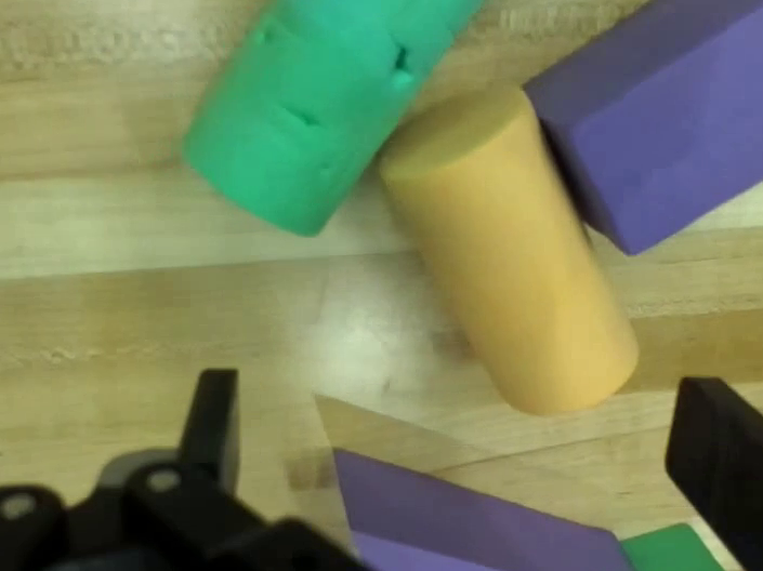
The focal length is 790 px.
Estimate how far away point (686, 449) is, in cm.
15.5
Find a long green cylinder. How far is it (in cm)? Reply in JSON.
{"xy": [355, 67], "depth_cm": 15.6}
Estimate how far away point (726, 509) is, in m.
0.140
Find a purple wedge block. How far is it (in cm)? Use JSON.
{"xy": [474, 522], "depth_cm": 23.4}
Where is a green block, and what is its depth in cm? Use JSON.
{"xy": [684, 563], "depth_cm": 25.4}
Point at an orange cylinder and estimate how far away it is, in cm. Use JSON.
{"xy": [513, 261], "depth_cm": 17.5}
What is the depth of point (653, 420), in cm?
24.9
